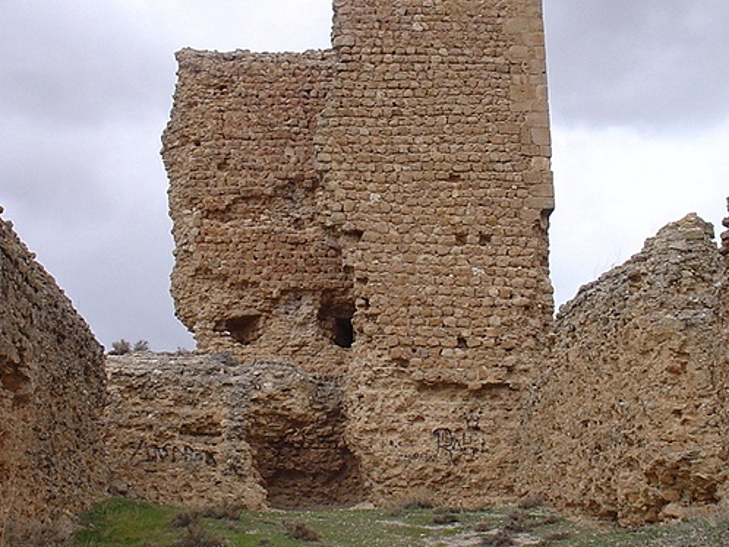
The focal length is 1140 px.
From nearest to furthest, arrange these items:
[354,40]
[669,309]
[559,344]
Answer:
1. [669,309]
2. [559,344]
3. [354,40]

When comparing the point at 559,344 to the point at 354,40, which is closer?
the point at 559,344

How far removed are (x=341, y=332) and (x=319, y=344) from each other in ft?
3.14

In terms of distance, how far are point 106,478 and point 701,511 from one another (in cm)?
708

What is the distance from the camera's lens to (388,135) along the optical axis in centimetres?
1550

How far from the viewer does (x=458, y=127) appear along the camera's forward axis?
15.6 metres

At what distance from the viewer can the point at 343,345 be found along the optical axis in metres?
17.3

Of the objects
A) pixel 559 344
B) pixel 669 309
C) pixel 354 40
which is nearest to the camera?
pixel 669 309

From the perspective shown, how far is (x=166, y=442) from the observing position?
14.2 m

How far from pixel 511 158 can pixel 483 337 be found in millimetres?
2524

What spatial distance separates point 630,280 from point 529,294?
14.3 ft

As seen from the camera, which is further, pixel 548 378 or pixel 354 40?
pixel 354 40

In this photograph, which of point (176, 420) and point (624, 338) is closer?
point (624, 338)

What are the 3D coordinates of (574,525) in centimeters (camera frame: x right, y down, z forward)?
(194, 234, 1069)

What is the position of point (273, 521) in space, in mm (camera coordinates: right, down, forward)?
(-952, 2575, 11857)

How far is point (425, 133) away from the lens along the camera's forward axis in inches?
612

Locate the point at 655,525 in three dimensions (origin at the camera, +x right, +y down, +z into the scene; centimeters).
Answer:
(230, 200, 918)

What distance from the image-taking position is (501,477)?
1440cm

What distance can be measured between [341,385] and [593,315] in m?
4.86

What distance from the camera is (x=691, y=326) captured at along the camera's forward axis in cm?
990

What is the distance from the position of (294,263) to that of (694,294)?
7753mm

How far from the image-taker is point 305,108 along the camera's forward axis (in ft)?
57.2

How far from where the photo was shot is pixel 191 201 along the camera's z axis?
1694 centimetres
